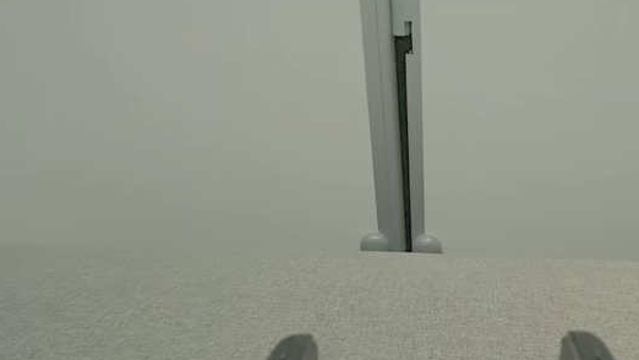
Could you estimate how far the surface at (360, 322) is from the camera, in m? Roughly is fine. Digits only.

0.36

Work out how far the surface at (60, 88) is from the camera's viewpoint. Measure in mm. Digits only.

900

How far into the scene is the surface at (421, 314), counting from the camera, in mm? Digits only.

363

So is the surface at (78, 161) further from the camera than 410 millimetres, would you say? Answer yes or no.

yes

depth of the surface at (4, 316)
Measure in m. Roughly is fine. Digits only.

0.41

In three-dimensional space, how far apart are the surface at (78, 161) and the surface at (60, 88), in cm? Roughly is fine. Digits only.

10

